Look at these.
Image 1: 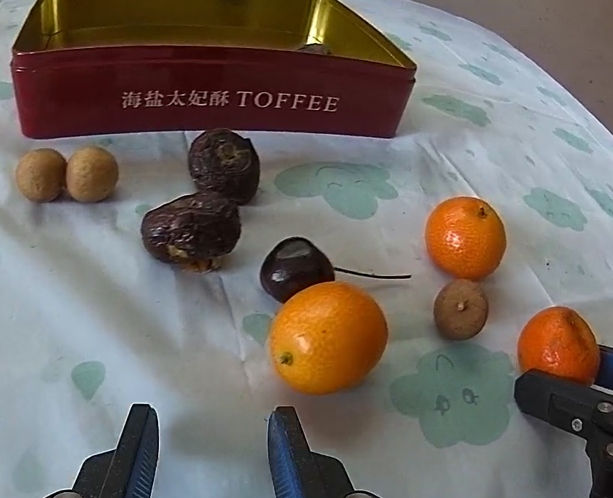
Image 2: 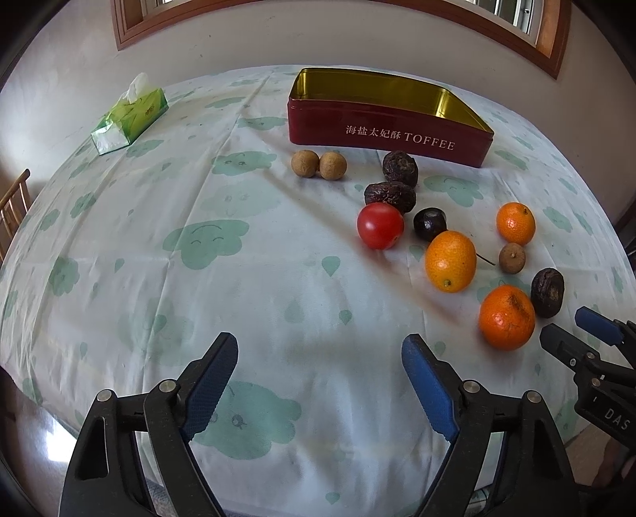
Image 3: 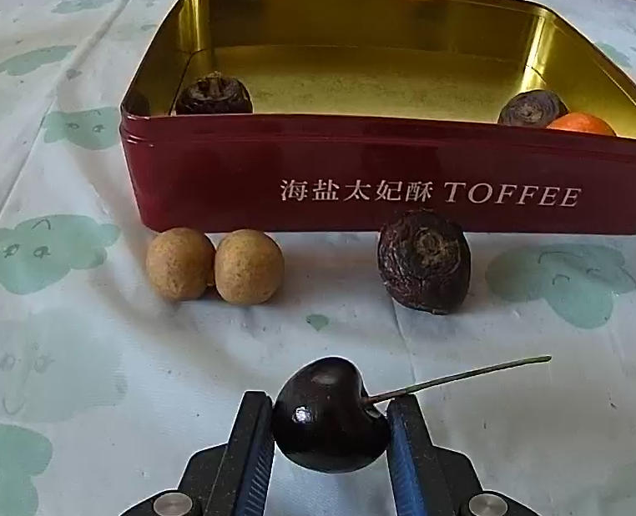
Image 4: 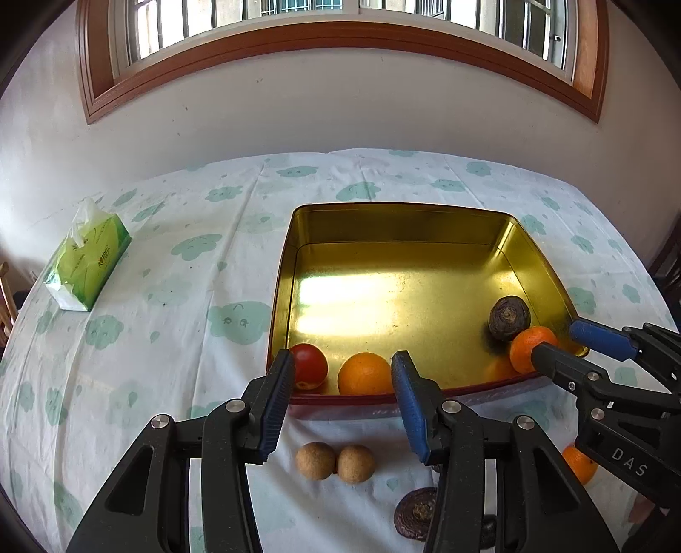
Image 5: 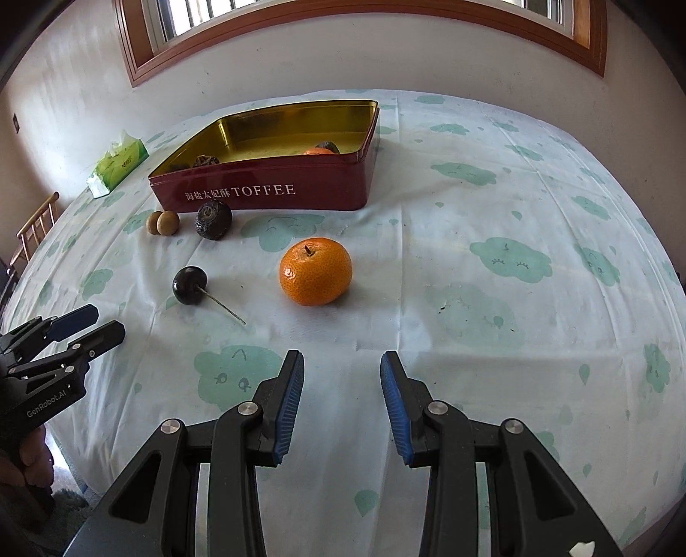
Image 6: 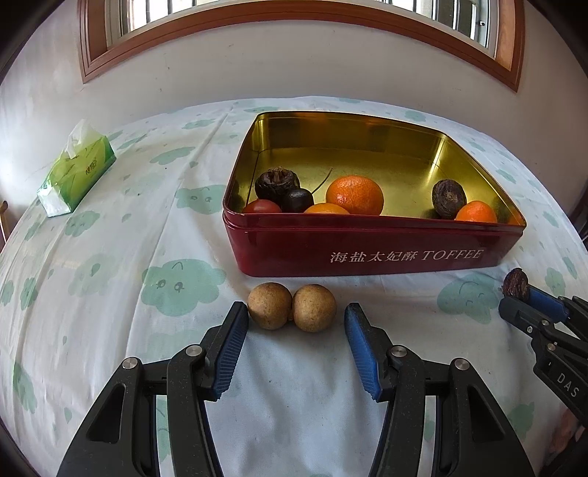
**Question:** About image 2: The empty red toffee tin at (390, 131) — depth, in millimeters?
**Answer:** 213 millimeters

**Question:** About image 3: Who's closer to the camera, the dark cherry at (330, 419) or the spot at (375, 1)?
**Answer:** The dark cherry at (330, 419)

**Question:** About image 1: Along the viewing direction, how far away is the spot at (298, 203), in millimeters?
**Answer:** 217 millimeters

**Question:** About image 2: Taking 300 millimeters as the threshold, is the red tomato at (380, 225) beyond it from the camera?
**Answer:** No

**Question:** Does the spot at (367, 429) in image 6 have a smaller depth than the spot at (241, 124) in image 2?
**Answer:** Yes

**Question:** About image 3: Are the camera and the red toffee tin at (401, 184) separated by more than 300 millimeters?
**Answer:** No

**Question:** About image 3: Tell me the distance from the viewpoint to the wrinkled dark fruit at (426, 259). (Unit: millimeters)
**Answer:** 167 millimeters

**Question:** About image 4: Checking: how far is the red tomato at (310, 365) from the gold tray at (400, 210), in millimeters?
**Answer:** 167 millimeters

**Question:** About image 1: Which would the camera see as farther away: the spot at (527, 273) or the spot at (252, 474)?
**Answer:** The spot at (527, 273)

